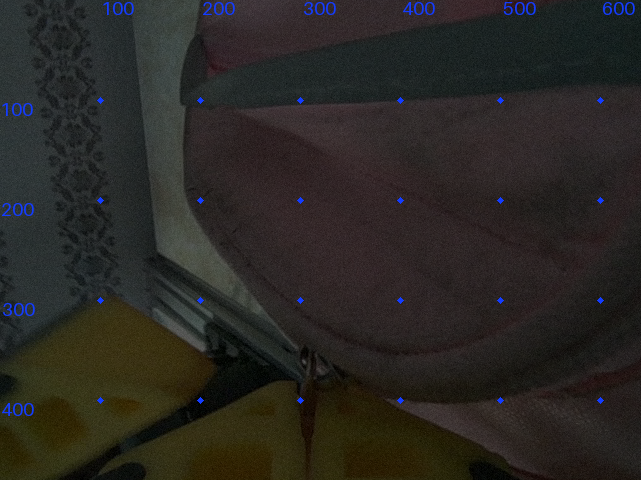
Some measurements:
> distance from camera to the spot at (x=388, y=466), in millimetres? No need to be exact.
74 mm
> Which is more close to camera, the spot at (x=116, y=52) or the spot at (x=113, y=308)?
The spot at (x=113, y=308)
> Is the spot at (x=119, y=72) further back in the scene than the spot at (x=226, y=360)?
Yes
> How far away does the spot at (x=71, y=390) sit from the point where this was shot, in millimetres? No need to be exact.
100 mm
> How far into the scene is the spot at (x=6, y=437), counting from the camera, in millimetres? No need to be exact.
102 mm
